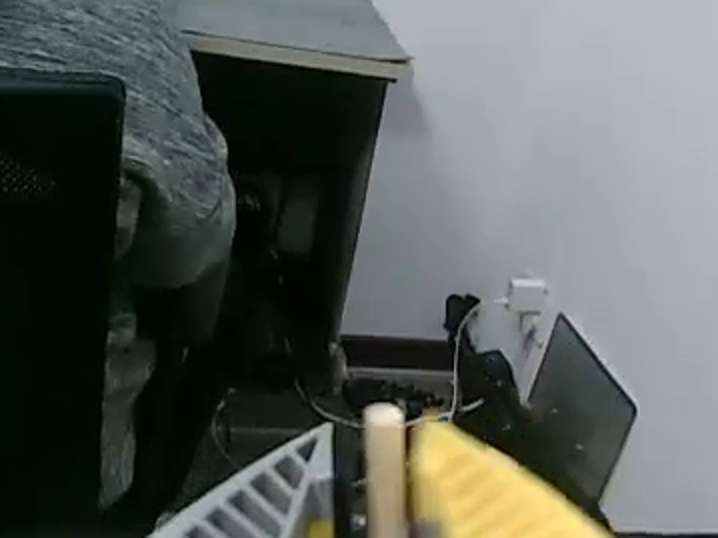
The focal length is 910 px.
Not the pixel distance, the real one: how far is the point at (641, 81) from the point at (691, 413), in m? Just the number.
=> 0.45
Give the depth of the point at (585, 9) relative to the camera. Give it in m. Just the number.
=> 1.36
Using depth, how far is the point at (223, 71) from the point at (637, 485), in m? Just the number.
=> 0.88
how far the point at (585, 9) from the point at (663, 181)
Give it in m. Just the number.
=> 0.34
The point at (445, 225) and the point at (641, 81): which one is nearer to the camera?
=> point at (641, 81)
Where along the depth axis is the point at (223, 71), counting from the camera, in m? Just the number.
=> 1.47
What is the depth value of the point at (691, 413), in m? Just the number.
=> 1.10
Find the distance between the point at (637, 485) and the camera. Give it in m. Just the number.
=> 1.20
